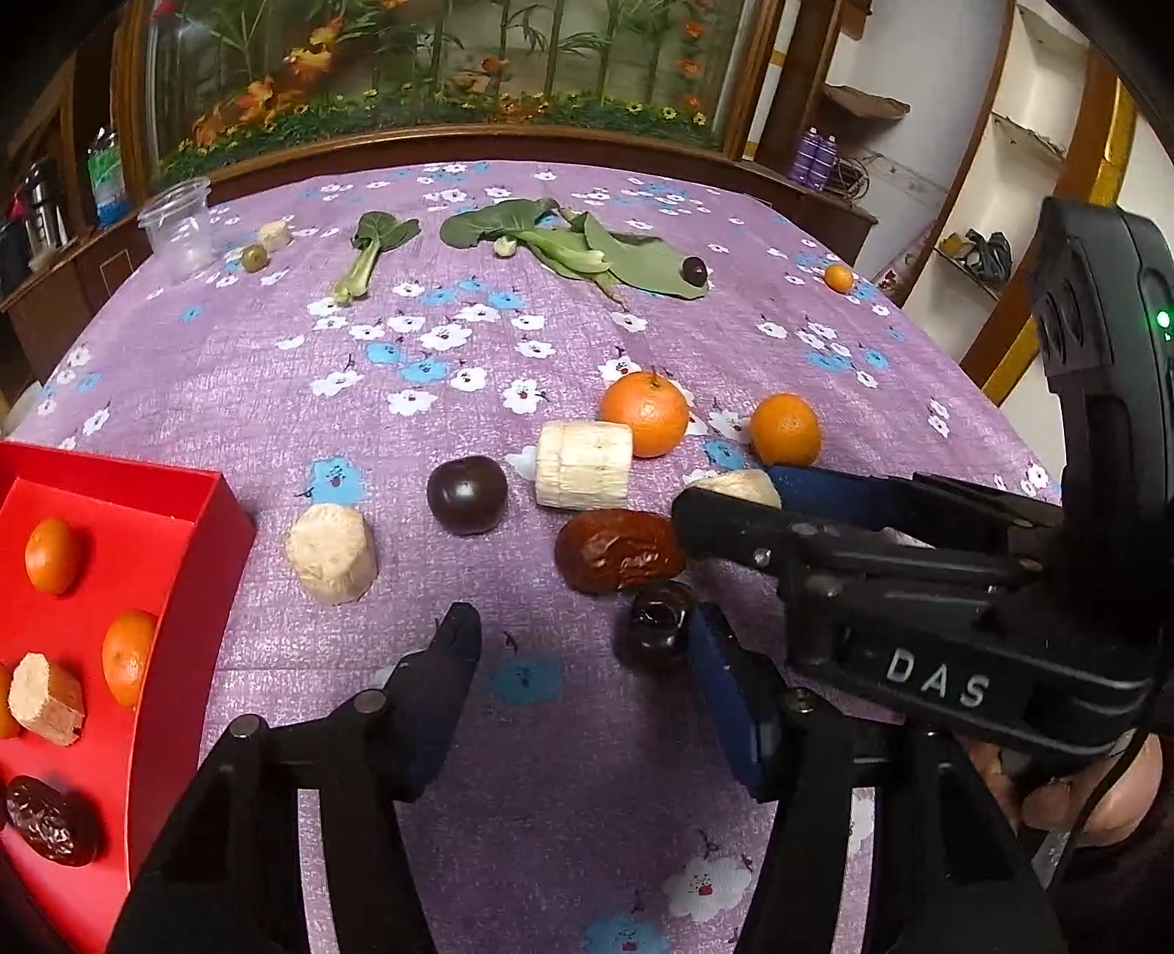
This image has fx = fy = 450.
Which lies at the greater depth: the dark round fruit near (467,492) or the small dark fruit near (650,641)?
A) the dark round fruit
B) the small dark fruit
A
To grasp the dark round fruit near (467,492), what opening width is needed?
A) 2.7 cm
B) 1.4 cm
A
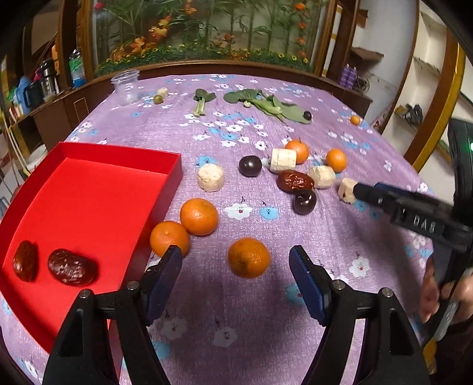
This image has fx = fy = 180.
Which lies at the greater depth: the tangerine near (199,215) or the date near (289,181)?
A) the date
B) the tangerine
A
To grasp the tangerine near (199,215), what opening width is needed?
A) 1.9 cm
B) 5.8 cm
C) 10.1 cm
D) 3.3 cm
D
